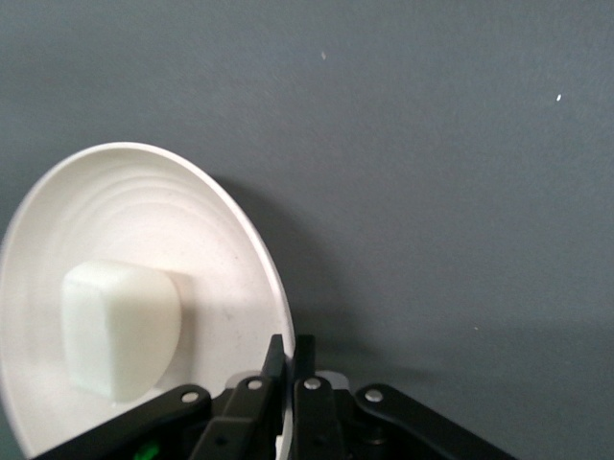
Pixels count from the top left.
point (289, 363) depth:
14.7 centimeters
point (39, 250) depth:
20.9 centimeters
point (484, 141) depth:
16.5 centimeters
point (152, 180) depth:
19.1 centimeters
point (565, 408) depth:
16.2 centimeters
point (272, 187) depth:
18.7 centimeters
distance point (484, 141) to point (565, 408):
12.4 centimeters
